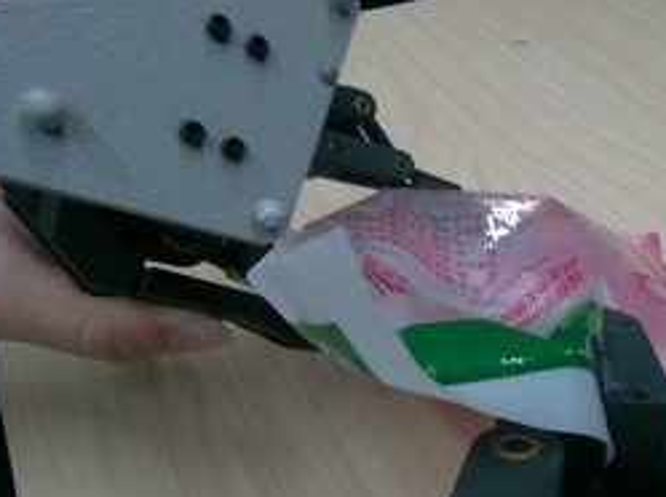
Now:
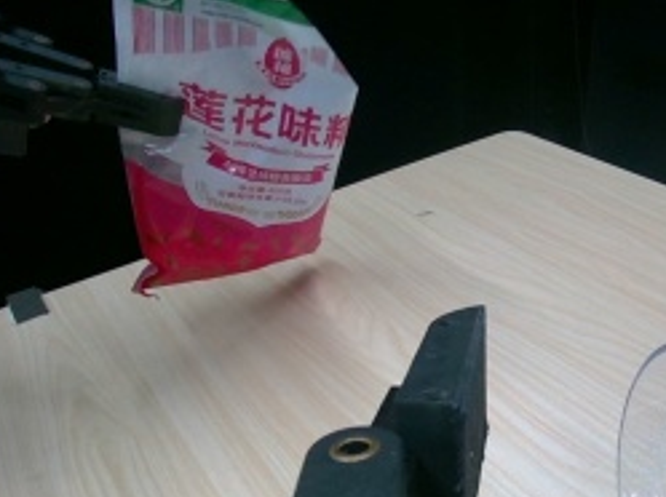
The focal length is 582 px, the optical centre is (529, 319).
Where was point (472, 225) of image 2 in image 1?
[573, 64]
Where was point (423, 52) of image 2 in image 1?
out of view
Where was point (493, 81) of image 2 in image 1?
out of view
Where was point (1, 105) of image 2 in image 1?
out of view
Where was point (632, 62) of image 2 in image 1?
out of view
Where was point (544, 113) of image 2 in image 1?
out of view
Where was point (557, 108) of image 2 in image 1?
out of view
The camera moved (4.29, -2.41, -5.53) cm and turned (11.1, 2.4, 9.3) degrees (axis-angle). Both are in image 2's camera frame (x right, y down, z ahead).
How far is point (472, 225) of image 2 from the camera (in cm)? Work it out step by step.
Match in image 1: (573, 64)
Lens distortion: small
With the camera's turn undone = (573, 64) rotated by (-11.1, -2.4, -9.3) degrees = (516, 188)
Shift in x = 516 - 472 = 44 px
Pixels from centre = 516 - 529 = -13 px
Depth = (focal length × move right - pixels from centre × move ahead) / shift = (582 × 4.29 - (-13) × (-5.53)) / 44 = (2496.78 - 71.89) / 44 = 2424.89 / 44 = 55.1 cm
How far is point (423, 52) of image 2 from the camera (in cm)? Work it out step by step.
Match in image 1: out of view, so can't triangulate
Estimated depth ≈ 135.1 cm
